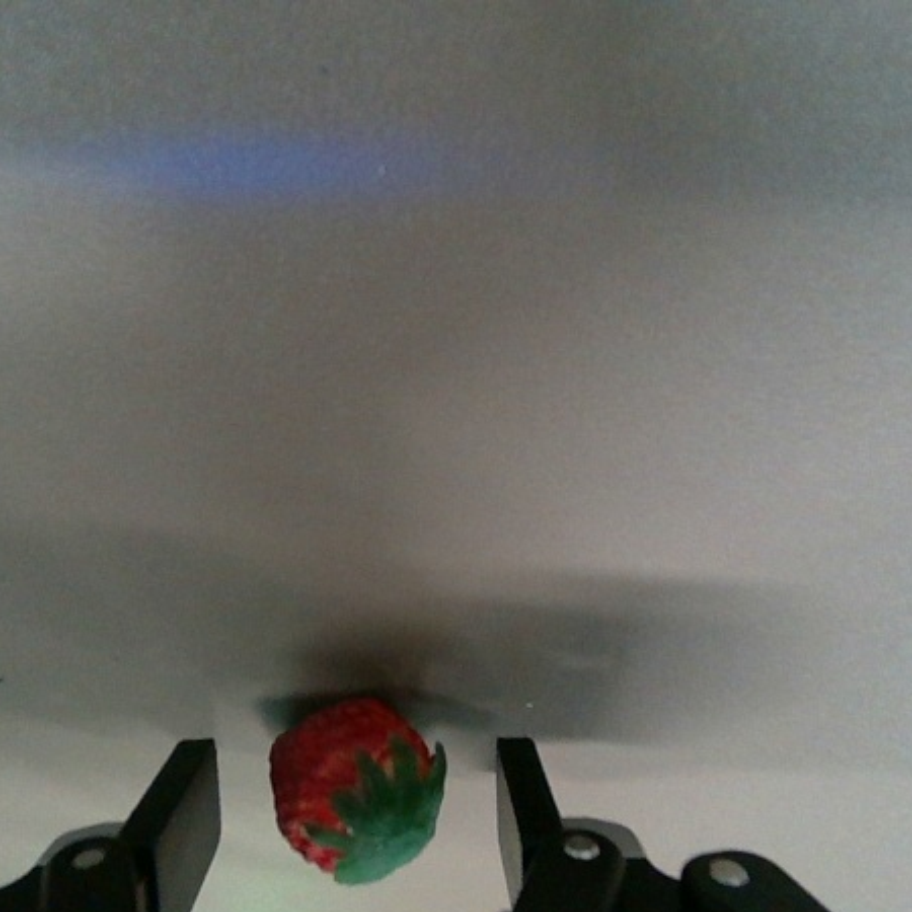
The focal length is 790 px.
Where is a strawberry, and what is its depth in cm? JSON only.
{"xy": [355, 775], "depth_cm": 13.9}
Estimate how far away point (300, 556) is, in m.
0.132
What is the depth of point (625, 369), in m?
0.104
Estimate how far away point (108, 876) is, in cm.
10.9
